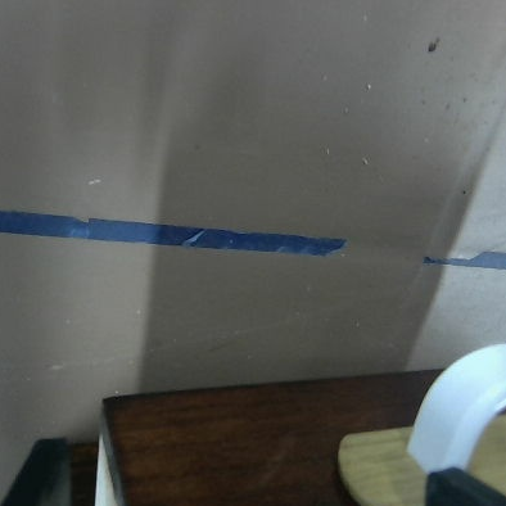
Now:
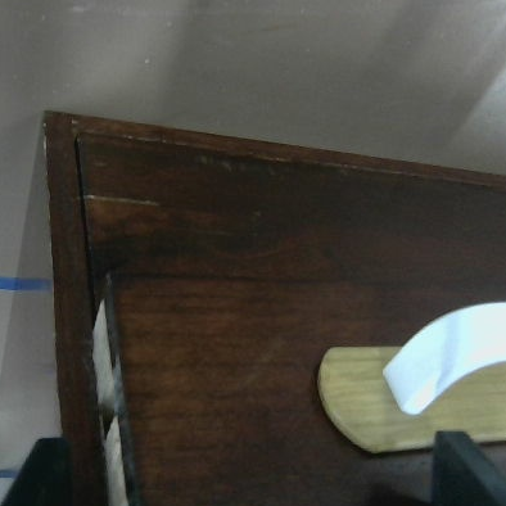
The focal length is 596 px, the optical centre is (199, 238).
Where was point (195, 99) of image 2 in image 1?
hidden
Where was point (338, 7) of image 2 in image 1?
[265, 323]
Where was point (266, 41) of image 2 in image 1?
[213, 358]
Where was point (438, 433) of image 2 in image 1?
on the gripper
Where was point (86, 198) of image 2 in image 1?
moved
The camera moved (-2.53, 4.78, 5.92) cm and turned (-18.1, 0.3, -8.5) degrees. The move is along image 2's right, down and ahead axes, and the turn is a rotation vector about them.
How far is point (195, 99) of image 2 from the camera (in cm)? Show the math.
Match in image 1: hidden, so can't triangulate
Estimated depth: about 26.9 cm
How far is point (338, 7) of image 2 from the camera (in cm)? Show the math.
Match in image 1: (265, 323)
Lens distortion: small
Corrected for the turn = (265, 323) rotated by (18.1, -0.3, 8.5) degrees = (263, 142)
Parallax in y = 142 - 7 = 135 px
Pixels from centre = 142 - 238 = -96 px
Depth = (focal length * move down - pixels from centre * move ahead) / parallax = (596 * 4.78 - (-96) * 5.92) / 135 = (2848.88 - (-568.32)) / 135 = 3417.2 / 135 = 25.3 cm
